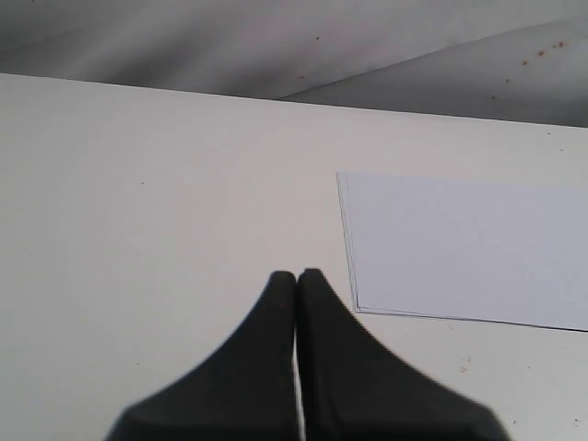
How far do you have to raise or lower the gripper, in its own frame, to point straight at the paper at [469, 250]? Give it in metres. Down: 0.12 metres.
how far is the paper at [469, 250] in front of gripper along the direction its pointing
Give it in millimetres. Approximately 278 millimetres.
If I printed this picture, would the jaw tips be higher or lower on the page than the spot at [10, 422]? Higher.
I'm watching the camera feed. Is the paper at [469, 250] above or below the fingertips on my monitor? Above.
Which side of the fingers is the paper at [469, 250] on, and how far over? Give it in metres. Right: 0.16 metres.
